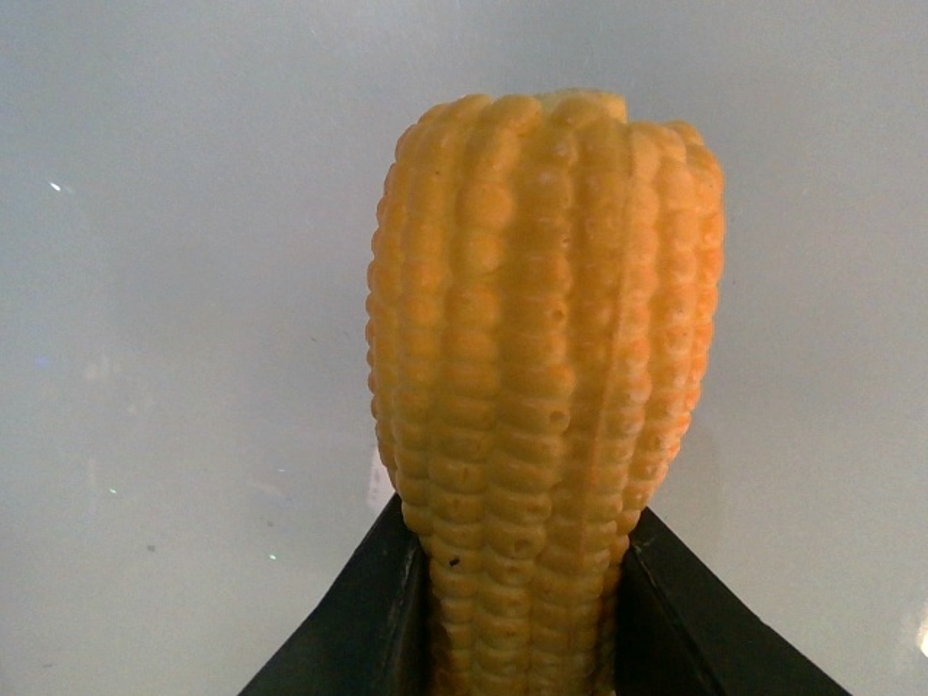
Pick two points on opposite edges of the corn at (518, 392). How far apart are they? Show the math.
Physical span ≈ 4.2 cm
Opposite edges: (371, 392), (699, 392)
Apparent span = 699 - 371 = 328 px
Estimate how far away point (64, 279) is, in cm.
19.1
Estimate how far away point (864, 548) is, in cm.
16.5
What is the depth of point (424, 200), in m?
0.067
